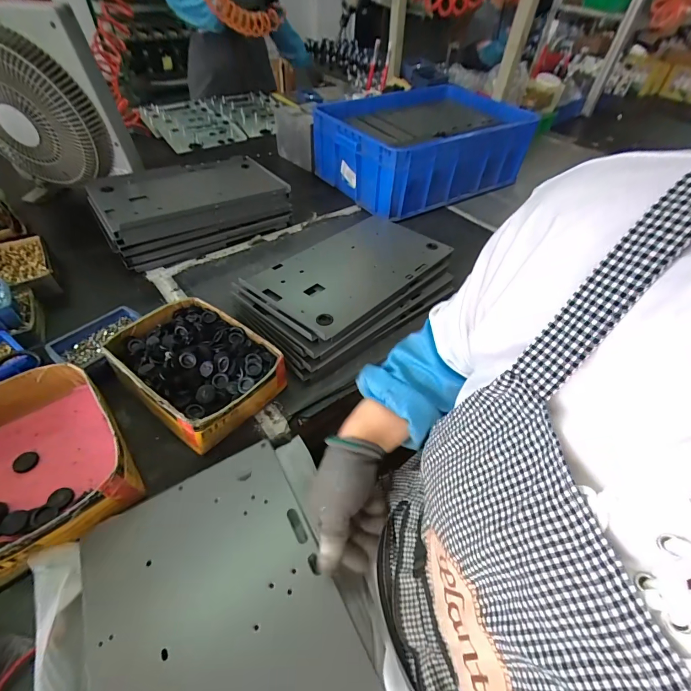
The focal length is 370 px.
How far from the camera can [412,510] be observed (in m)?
0.392

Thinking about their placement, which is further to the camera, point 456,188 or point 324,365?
point 456,188

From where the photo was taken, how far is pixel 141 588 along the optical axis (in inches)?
15.39

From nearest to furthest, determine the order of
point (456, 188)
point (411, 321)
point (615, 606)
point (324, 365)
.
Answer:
point (615, 606), point (324, 365), point (411, 321), point (456, 188)

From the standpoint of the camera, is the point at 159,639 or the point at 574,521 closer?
the point at 574,521

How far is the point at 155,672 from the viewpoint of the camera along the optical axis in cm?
34.6

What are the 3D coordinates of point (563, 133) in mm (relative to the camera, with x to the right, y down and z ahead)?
(1103, -1070, 1867)

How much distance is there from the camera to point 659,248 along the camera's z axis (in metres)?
0.167

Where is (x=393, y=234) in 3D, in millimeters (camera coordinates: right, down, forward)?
(120, -277, 919)

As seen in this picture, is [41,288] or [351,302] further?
[41,288]

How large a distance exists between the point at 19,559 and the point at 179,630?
20.8 centimetres

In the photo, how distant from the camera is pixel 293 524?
42.2 centimetres

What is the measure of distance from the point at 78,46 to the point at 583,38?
221.8 centimetres

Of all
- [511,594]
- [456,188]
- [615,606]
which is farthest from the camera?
[456,188]

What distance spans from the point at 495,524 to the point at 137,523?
41.9 cm

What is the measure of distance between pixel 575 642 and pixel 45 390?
70.9 centimetres

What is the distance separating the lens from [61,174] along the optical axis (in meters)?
1.008

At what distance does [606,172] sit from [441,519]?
229 millimetres

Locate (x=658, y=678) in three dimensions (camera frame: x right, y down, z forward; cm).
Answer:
(12.0, 12.7, 14.1)

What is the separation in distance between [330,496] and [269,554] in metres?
0.098

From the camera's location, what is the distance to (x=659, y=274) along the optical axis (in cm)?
16.5

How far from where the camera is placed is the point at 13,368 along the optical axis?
1.957 feet

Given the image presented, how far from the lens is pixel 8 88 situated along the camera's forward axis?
878 mm
